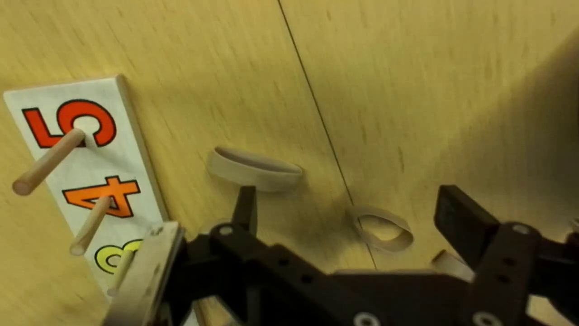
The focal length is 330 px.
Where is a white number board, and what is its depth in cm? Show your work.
Pixel: (128, 156)
Edges: (52, 194), (145, 148)
Size in pixels = sqrt((145 - 52)^2 + (194 - 148)^2) = 104 px
Real size ≈ 5.9 cm
Distance = focal length * real size / size in pixels = 330 * 5.9 / 104 = 18.7 cm
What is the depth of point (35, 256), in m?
0.214
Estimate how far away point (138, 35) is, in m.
0.163
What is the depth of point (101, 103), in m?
0.166
